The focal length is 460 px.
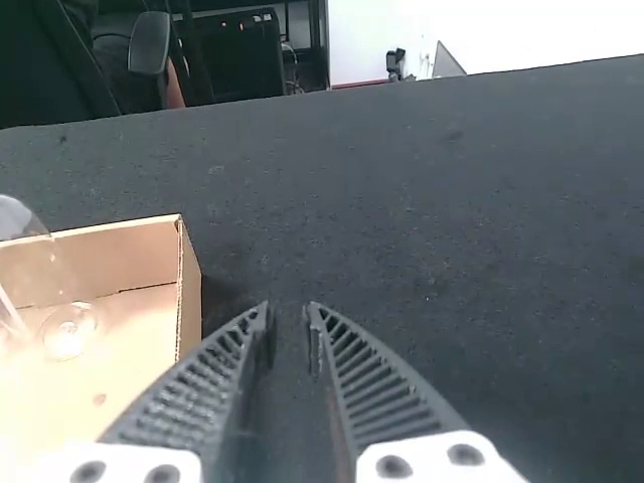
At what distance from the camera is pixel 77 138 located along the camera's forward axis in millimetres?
390

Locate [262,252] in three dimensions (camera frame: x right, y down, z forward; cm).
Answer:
(-3.4, 1.0, 28.4)

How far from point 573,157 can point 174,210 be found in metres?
0.28

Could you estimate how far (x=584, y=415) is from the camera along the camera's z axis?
203 mm

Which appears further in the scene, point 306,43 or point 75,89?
point 306,43

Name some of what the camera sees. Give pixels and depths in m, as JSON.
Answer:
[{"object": "box", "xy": [122, 263], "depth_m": 0.265}]

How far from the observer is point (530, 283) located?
0.824 ft

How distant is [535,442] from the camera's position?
197mm

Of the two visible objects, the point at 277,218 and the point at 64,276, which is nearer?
the point at 64,276

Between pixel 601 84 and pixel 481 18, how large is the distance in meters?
0.85

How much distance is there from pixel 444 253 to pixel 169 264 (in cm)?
16.3

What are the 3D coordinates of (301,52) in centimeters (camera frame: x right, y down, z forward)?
(-5.3, -65.5, 162.7)

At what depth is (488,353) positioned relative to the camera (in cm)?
22.7

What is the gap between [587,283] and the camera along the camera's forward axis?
24.7 centimetres

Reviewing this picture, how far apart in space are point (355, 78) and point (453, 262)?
4.988ft

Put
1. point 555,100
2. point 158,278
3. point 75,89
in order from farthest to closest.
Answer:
point 75,89 → point 555,100 → point 158,278

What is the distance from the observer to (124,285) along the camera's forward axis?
0.902 ft

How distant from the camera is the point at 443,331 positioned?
9.33 inches
